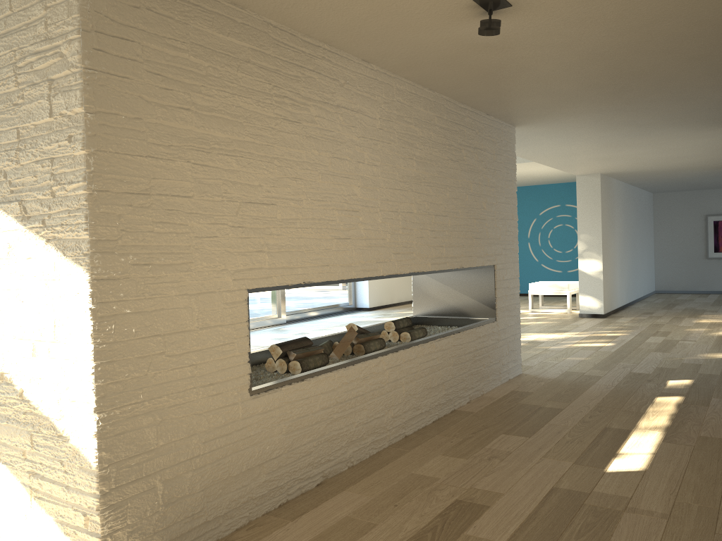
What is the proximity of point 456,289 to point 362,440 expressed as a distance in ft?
6.32

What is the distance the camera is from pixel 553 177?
11072 millimetres

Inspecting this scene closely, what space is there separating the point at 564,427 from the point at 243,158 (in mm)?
2313

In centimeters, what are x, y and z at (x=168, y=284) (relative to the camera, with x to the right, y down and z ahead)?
(-63, 7, 206)

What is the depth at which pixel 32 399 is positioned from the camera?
201cm

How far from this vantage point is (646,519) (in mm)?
2283

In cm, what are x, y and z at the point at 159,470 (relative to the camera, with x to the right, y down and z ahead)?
(-65, 67, 203)

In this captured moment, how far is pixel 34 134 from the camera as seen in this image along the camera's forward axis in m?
1.96

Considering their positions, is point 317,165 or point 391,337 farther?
point 391,337

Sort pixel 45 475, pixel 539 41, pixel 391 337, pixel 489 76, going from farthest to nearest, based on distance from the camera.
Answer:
pixel 391 337 > pixel 489 76 > pixel 539 41 > pixel 45 475

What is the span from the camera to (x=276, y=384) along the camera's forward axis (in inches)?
99.1

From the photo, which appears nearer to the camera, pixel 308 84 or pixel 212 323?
pixel 212 323

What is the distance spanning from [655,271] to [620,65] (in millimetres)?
9977

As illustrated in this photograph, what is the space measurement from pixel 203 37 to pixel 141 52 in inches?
11.6

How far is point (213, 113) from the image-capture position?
88.2 inches

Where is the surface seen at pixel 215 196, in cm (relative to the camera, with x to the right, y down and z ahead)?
(-52, -24, 223)

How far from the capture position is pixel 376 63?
3132mm

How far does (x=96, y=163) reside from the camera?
1.85 metres

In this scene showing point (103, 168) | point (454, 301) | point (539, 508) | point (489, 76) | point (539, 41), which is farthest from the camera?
point (454, 301)

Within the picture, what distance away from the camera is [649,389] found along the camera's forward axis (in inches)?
169

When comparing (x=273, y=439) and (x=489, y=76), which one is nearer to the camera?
(x=273, y=439)

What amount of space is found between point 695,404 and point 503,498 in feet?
6.58

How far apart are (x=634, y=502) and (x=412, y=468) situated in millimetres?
941
